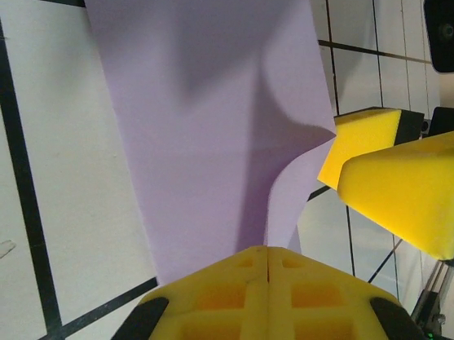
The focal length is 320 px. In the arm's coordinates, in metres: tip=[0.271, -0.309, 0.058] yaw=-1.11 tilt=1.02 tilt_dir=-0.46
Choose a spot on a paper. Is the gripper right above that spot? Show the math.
Paper: pixel (205, 36)
Going straight down, the gripper lands at: (166, 242)
Error right in the image ≈ 0.010 m
Error up in the image ≈ 0.082 m
Image right, in the arm's axes = (cos(yaw), sin(yaw)) = (cos(-1.11), sin(-1.11)) = (0.445, -0.896)
Image up, in the arm's axes = (-sin(yaw), cos(yaw)) = (0.896, 0.445)
Move = error right × image right + error up × image up = 0.010 × (0.445, -0.896) + 0.082 × (0.896, 0.445) = (0.078, 0.028) m
Goal = tip + move = (0.271, -0.309) + (0.078, 0.028) = (0.349, -0.281) m
Length of the move = √(0.078² + 0.028²) = 0.083 m
Lined up (within 0.02 m)? 0.083 ≥ 0.02, so no
